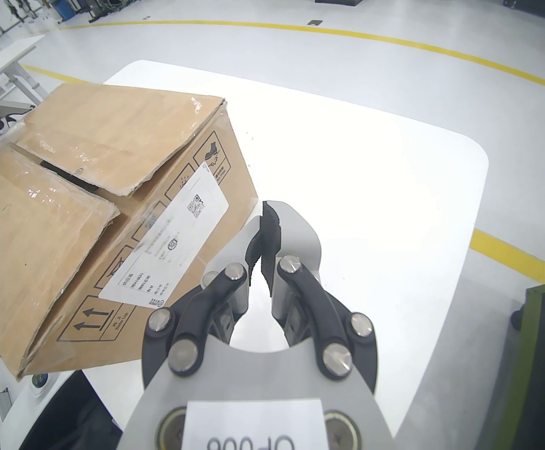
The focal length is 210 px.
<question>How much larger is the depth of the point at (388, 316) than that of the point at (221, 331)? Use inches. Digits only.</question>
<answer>5.8</answer>
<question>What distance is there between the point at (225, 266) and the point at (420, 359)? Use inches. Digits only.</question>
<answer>9.8</answer>
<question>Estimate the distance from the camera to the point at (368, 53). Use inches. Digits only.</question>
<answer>57.4</answer>
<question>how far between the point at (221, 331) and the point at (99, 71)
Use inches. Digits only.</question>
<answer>130.1</answer>
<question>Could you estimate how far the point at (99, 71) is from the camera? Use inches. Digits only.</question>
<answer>86.2</answer>
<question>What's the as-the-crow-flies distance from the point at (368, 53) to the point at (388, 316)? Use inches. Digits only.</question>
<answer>77.6</answer>
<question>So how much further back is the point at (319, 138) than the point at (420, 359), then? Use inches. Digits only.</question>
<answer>6.0</answer>
